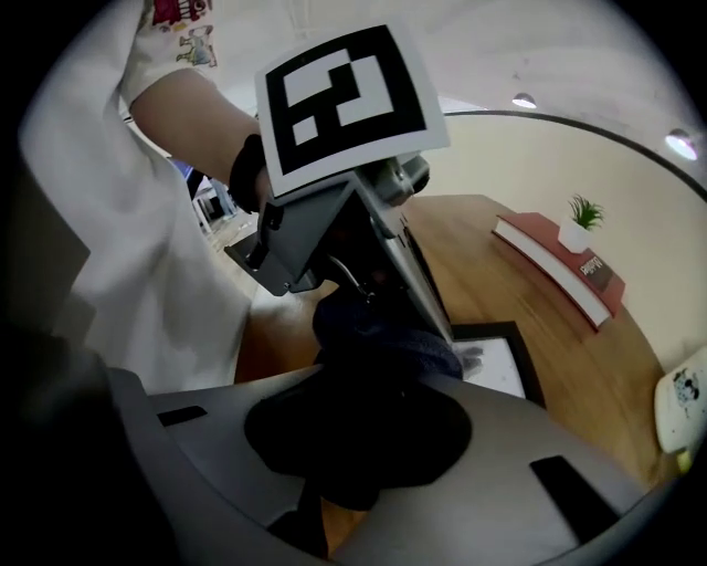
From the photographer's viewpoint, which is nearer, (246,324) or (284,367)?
(284,367)

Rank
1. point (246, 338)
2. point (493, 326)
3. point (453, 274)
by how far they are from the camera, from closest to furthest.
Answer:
1. point (493, 326)
2. point (246, 338)
3. point (453, 274)

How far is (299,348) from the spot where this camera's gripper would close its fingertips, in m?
0.063

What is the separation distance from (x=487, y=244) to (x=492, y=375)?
8.72 inches

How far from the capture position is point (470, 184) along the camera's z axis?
0.477 meters

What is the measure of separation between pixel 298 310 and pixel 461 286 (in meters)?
0.188

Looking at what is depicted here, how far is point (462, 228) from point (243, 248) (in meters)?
0.339

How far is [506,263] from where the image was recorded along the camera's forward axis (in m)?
0.202

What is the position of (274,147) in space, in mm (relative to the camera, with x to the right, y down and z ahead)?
(-40, -60, 58)

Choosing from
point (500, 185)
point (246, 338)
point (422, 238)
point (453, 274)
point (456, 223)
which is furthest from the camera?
point (500, 185)

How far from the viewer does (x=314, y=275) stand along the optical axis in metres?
0.121

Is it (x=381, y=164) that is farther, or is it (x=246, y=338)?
(x=246, y=338)

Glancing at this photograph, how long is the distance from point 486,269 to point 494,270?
0.012 m

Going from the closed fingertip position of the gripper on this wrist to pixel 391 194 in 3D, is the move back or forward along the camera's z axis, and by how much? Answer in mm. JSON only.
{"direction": "back", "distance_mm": 27}

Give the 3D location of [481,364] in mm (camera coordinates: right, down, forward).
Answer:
(93, 66, 107)

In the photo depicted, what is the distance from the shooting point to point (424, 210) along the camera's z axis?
348mm

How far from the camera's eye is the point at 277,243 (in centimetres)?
8.9

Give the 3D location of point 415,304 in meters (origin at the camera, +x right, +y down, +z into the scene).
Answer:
(0.032, 0.015, 0.100)

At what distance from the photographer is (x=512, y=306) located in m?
0.151

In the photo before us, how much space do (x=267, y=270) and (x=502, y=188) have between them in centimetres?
58.9

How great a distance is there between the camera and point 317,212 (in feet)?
0.229

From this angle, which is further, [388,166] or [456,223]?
[456,223]

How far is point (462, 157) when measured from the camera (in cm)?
46.5

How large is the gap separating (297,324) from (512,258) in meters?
0.317

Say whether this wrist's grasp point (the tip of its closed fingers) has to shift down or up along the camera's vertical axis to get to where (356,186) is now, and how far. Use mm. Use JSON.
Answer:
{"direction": "up", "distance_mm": 90}

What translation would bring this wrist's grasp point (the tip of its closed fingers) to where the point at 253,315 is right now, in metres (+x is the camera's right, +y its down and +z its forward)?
(-0.122, -0.012, 0.067)

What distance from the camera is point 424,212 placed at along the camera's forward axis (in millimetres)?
338
